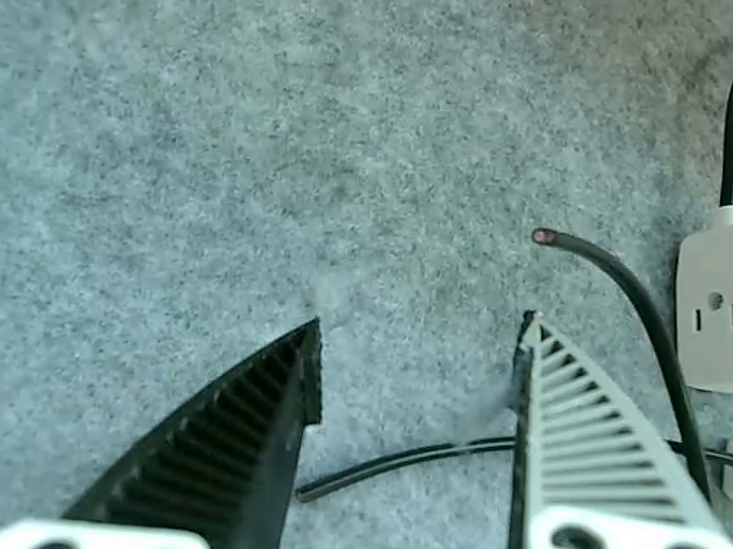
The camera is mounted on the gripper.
**Question:** Taking depth into account, what's the distance between the point at [632, 251] and the point at [362, 153]? Reply in plain English.
**Answer:** Straight line: 9 cm.

**Question:** Tell me how far into the scene the point at [732, 229] sits, measured from the camera. Reply in plain English.
**Answer:** It's roughly 20 cm from the lens.

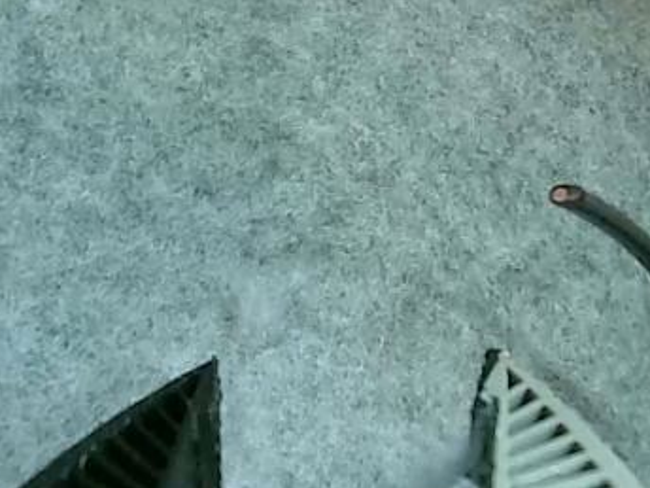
**Question:** Taking depth into account, what's the distance between the point at [388, 40] and the point at [410, 384]? Reply in plain English.
**Answer:** Straight line: 7 cm.

**Question:** Tell me how far into the scene the point at [439, 273] sits, measured from the camera. Reply in plain English.
**Answer:** It's roughly 18 cm from the lens.

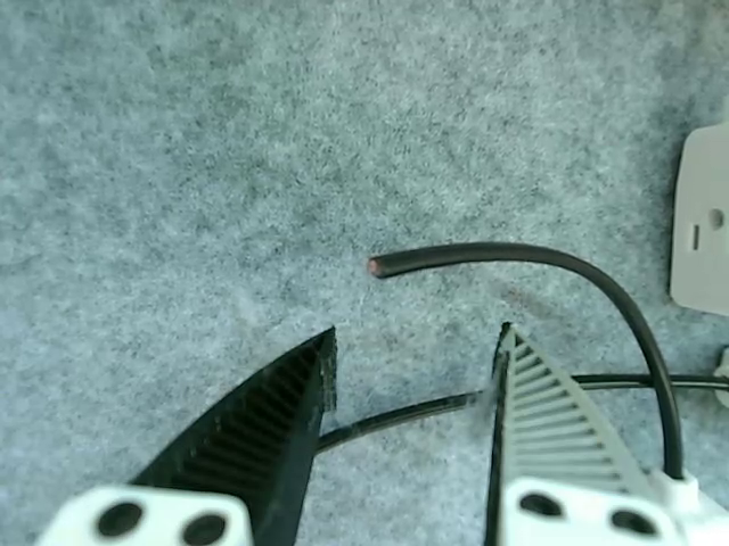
**Question:** Taking depth into account, what's the distance between the point at [484, 63] and the white block located at [702, 222]? Reply in plain English.
**Answer:** Straight line: 7 cm.

**Question:** Tell me how far into the scene the point at [705, 250] sits, measured from the camera. Reply in plain English.
**Answer:** It's roughly 13 cm from the lens.

